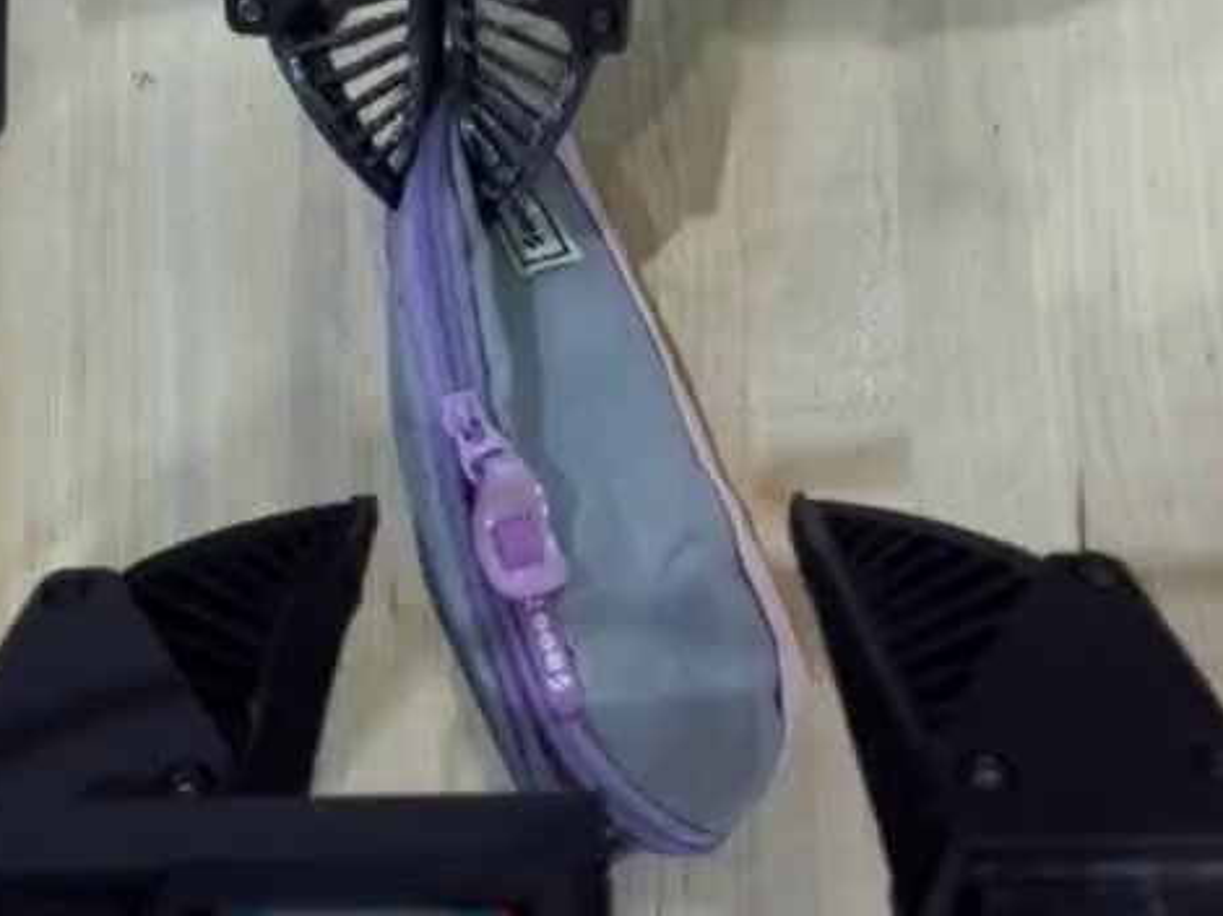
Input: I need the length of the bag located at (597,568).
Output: roughly 17.2 cm
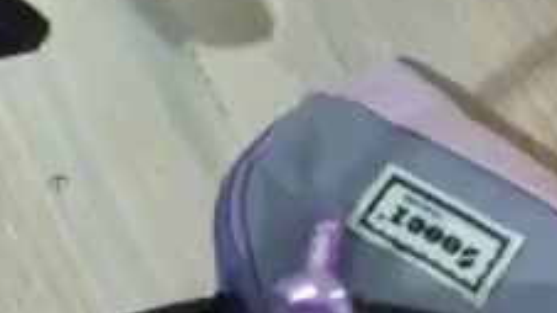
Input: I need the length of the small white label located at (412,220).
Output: roughly 3.9 cm
